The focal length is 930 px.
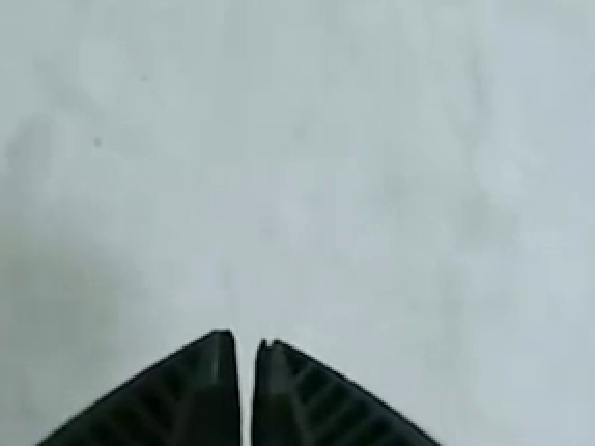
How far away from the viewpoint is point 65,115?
16.1 centimetres

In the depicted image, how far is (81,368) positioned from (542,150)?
89mm

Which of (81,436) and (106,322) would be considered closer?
(81,436)

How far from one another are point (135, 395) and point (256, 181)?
2.19 inches

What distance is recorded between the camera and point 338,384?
0.120m

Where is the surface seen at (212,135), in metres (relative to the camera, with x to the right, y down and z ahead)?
(-0.015, -0.015, 0.163)

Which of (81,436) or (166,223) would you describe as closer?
(81,436)

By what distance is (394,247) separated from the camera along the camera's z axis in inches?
6.44

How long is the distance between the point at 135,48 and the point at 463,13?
0.191 ft

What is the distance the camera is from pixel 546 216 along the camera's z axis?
16.6cm

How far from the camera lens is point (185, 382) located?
12.1cm

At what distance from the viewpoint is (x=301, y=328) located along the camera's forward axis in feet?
0.528

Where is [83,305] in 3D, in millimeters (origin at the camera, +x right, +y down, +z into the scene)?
(-36, 14, 158)

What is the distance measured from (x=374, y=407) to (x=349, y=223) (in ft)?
0.177

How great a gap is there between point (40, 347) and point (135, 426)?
0.051 m

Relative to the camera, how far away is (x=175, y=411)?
11.6 centimetres

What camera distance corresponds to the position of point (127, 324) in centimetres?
15.8

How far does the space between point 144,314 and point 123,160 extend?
26 millimetres

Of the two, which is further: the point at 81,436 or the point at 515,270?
the point at 515,270

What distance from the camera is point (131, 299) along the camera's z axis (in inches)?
6.25

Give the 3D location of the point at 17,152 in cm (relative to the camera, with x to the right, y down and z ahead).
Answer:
(-4.7, -1.2, 15.9)
